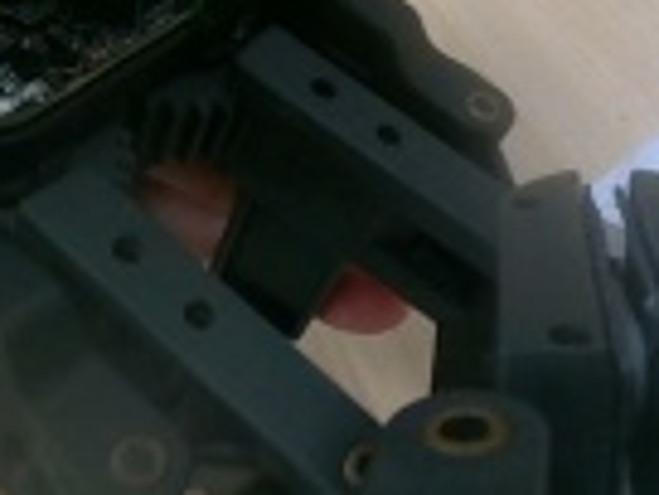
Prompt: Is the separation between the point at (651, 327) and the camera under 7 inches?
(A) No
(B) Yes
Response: (B) Yes

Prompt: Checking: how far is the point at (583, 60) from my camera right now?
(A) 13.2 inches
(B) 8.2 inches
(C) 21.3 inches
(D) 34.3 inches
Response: (B) 8.2 inches

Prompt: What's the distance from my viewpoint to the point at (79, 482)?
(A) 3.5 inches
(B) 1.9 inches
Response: (A) 3.5 inches

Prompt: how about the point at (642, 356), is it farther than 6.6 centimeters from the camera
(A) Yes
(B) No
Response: (A) Yes

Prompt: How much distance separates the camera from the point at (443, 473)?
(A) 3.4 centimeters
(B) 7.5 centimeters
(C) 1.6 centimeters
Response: (B) 7.5 centimeters

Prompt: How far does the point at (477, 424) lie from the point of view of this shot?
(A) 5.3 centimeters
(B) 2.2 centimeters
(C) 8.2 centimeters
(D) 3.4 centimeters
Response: (C) 8.2 centimeters

